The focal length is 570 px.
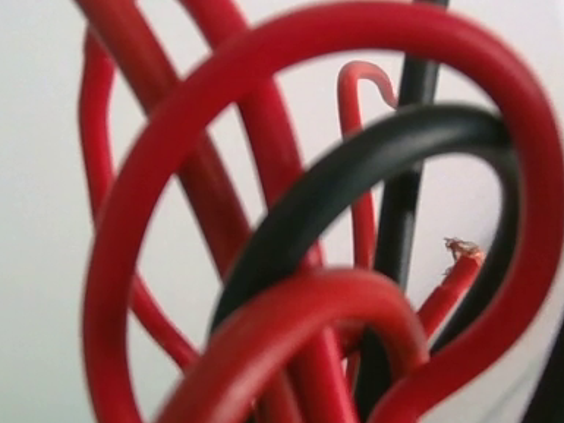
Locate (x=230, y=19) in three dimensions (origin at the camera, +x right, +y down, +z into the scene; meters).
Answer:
(-0.005, -0.021, 0.063)

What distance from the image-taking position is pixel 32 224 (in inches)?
22.20

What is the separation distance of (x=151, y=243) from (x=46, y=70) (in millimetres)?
208

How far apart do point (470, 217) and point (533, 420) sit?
0.900 metres

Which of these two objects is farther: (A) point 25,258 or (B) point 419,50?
(A) point 25,258

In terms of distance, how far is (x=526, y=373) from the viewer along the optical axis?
82.1cm

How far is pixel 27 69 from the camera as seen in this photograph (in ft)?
1.672

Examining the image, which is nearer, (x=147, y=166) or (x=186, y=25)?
(x=147, y=166)

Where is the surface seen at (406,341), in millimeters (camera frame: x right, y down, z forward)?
(15, 15, 66)

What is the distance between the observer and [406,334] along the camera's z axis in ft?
0.216

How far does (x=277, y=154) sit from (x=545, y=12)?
0.842 m

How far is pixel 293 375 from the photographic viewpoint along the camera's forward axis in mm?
58

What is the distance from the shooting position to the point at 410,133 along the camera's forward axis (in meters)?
0.059

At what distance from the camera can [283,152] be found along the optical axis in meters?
0.061

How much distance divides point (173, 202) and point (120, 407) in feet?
1.875

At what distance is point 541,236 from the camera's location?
0.059 m

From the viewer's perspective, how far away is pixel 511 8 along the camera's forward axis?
0.744 metres

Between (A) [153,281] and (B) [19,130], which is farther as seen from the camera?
(A) [153,281]

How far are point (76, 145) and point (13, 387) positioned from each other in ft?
0.919

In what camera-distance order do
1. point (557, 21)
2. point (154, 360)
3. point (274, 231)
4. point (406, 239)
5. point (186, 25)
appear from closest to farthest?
point (274, 231) → point (406, 239) → point (186, 25) → point (154, 360) → point (557, 21)

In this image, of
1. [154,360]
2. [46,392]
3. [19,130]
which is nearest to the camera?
[19,130]

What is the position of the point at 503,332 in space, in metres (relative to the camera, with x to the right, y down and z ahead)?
(0.025, 0.014, 0.062)

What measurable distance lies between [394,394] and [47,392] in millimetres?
670
